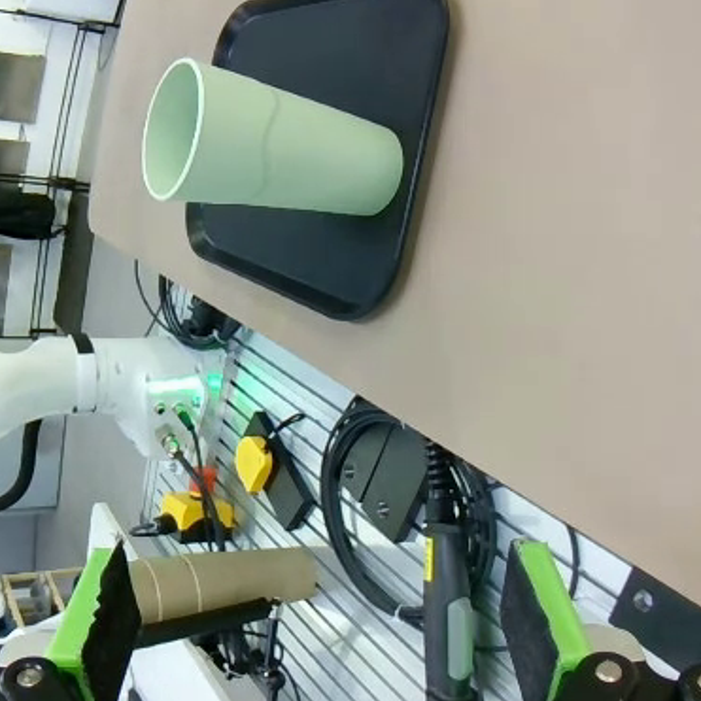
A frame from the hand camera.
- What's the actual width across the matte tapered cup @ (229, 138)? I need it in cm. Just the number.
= 7.3
